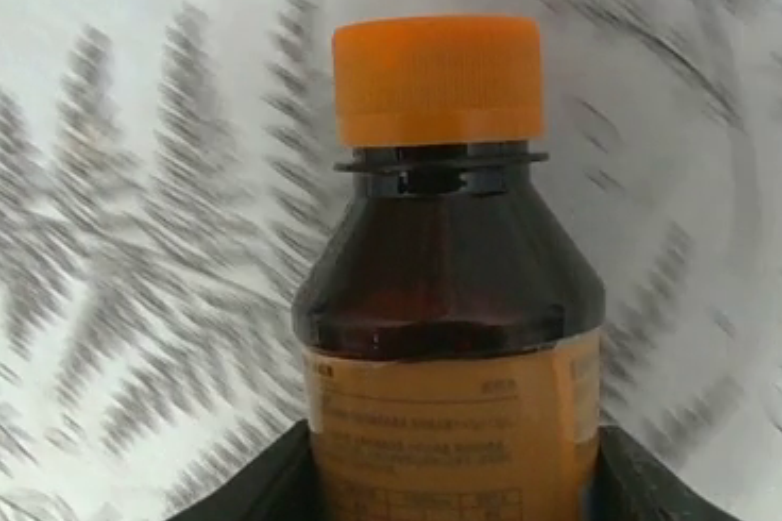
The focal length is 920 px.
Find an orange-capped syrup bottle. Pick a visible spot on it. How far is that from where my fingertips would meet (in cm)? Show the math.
Where the fingertips would meet: pixel (458, 447), depth ≈ 14.9 cm
Orange-capped syrup bottle: pixel (451, 300), depth ≈ 11.7 cm
Ahead = object depth − fingertip depth = 11.7 − 14.9 = -3.2 cm
Right of the fingertips ≈ -0.1 cm
Down from the fingertips ≈ -2.2 cm
Straight-line distance = √(ahead² + right² + down²) = √((-3.2)² + (-0.1)² + (-2.2)²) = 3.9 cm
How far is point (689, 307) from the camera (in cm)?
15.4
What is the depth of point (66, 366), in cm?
17.2
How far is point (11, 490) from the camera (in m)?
0.18
